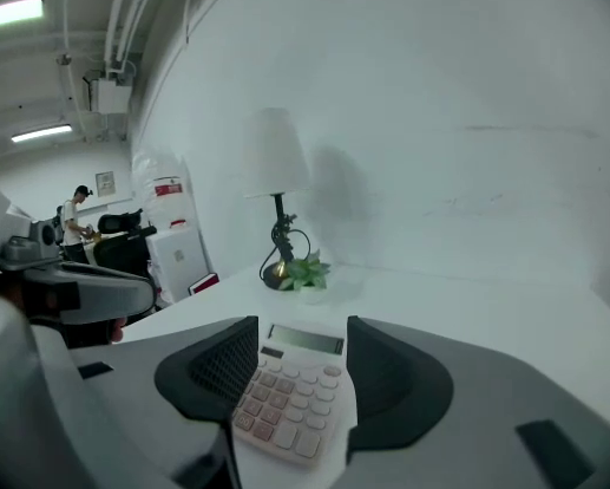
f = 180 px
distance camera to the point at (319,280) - 300 millimetres.
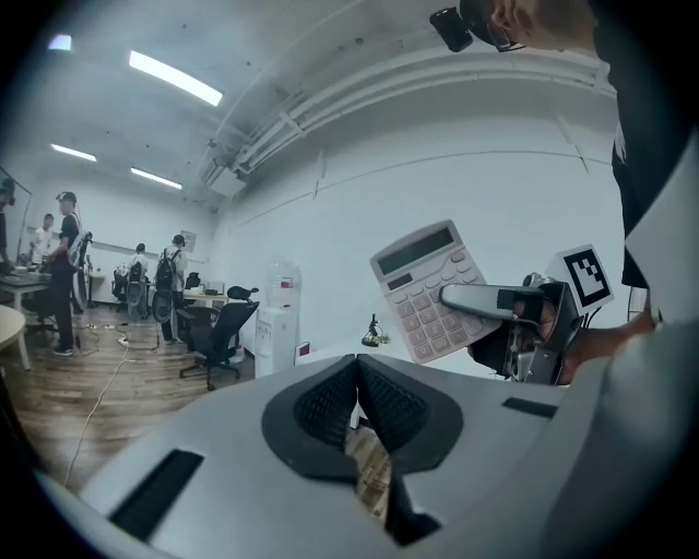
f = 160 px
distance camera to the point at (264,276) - 1506 millimetres.
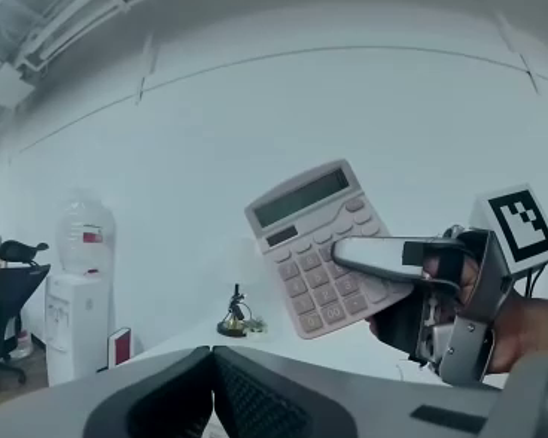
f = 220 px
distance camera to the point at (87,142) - 1368 millimetres.
